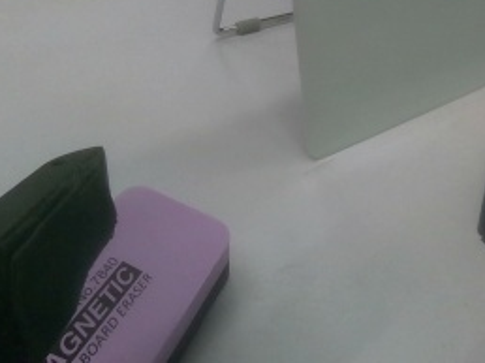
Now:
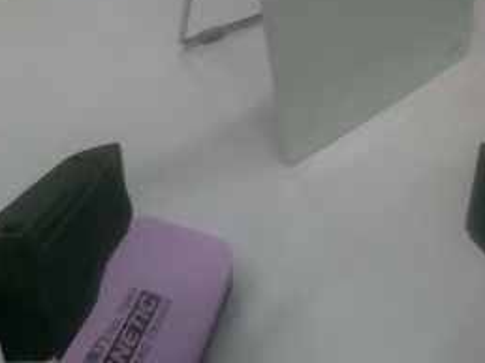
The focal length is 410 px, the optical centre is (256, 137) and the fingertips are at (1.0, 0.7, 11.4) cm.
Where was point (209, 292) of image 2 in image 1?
[195, 271]
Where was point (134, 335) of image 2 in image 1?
[103, 308]
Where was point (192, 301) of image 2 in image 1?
[174, 280]
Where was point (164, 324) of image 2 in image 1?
[138, 300]
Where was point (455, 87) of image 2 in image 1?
out of view
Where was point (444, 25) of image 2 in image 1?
out of view
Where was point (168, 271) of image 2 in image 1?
[156, 246]
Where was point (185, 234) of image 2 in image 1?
[181, 209]
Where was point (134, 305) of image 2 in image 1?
[110, 276]
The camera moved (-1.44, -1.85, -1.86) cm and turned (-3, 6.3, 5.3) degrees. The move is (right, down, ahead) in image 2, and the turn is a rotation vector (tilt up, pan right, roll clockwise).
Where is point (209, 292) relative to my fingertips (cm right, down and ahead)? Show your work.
In image 1: (195, 271)
Lens distortion: small
With the camera's turn undone = (195, 271) rotated by (3, -6.3, -5.3) degrees = (161, 257)
Shift in x = 161 - 209 = -48 px
Pixels from centre = 161 - 256 = -95 px
Depth = (focal length * move right - pixels from centre * move ahead) / shift = (410 * (-1.44) - (-95) * (-1.86)) / (-48) = (-590.4 - 176.7) / (-48) = -767.1 / (-48) = 16.0 cm
Right of the camera = (x - centre x) * depth / focal length = (209 - 256) * 16.0 / 410 = -1.8 cm
Down from the camera = (y - centre y) * depth / focal length = (292 - 137) * 16.0 / 410 = 6.0 cm
Offset = (right, down, depth) - fingertips = (-1.8, 6.0, 16.0) - (1.0, 0.7, 11.4) = (-2.8, 5.3, 4.6) cm
Between the fingers? no
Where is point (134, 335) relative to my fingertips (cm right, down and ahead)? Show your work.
In image 1: (103, 308)
Lens distortion: small
With the camera's turn undone = (103, 308) rotated by (3, -6.3, -5.3) degrees = (70, 306)
Shift in x = 70 - 134 = -64 px
Pixels from centre = 70 - 256 = -186 px
Depth = (focal length * move right - pixels from centre * move ahead) / shift = (410 * (-1.44) - (-186) * (-1.86)) / (-64) = (-590.4 - 345.96) / (-64) = -936.36 / (-64) = 14.6 cm
Right of the camera = (x - centre x) * depth / focal length = (134 - 256) * 14.6 / 410 = -4.3 cm
Down from the camera = (y - centre y) * depth / focal length = (335 - 137) * 14.6 / 410 = 7.1 cm
Offset = (right, down, depth) - fingertips = (-4.3, 7.1, 14.6) - (1.0, 0.7, 11.4) = (-5.3, 6.4, 3.2) cm
Between the fingers? no
